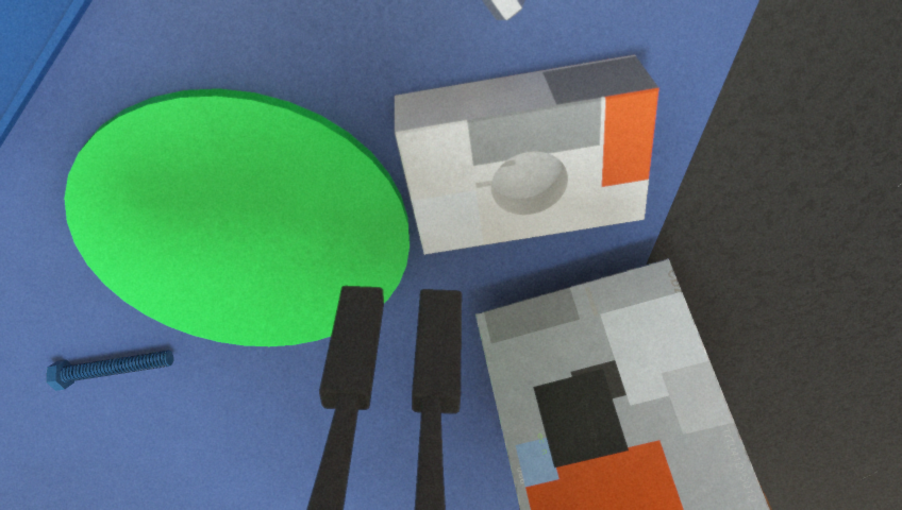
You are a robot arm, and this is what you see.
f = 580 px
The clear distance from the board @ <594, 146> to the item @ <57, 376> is 10.7 centimetres.
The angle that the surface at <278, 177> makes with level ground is 0 degrees.
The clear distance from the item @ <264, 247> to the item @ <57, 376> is 1.4 centimetres.
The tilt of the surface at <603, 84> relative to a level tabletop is 90 degrees.
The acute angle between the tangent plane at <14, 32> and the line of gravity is 90 degrees.
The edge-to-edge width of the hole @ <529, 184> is 2.0 centimetres.
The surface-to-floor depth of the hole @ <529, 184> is 0.7 centimetres.
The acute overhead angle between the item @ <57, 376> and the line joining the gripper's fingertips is 11 degrees.
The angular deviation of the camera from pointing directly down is 43 degrees.
